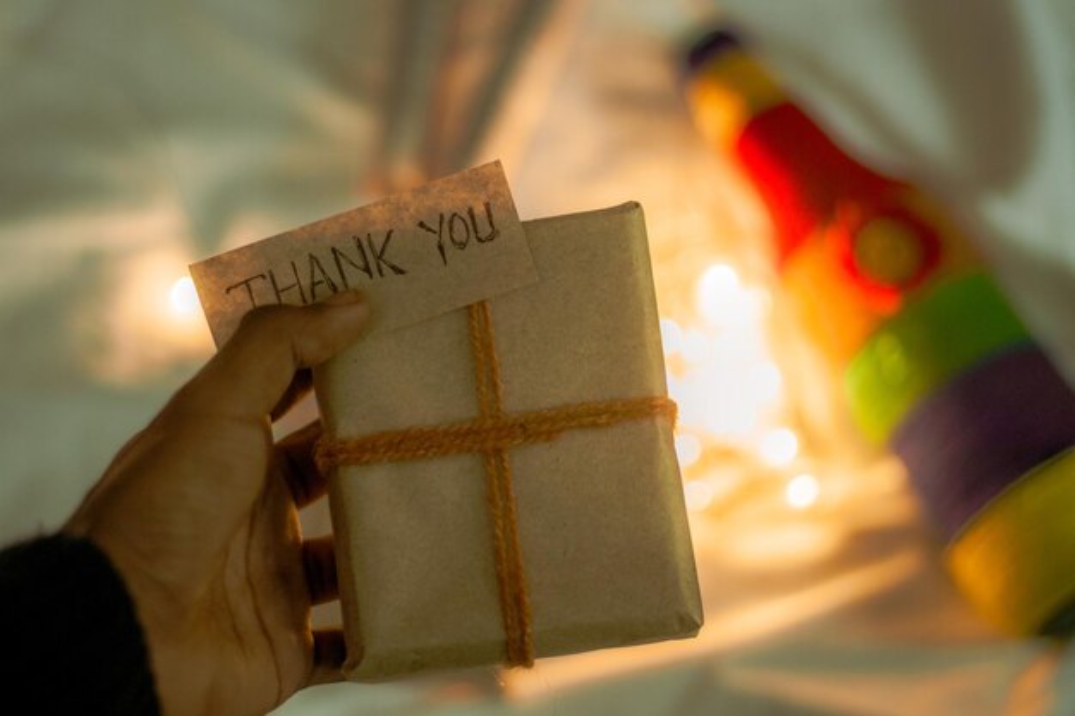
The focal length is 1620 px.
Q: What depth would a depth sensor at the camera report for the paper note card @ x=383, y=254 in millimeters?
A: 470mm
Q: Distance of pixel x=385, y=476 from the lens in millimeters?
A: 459mm
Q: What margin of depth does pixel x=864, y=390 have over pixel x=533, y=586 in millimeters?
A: 74mm
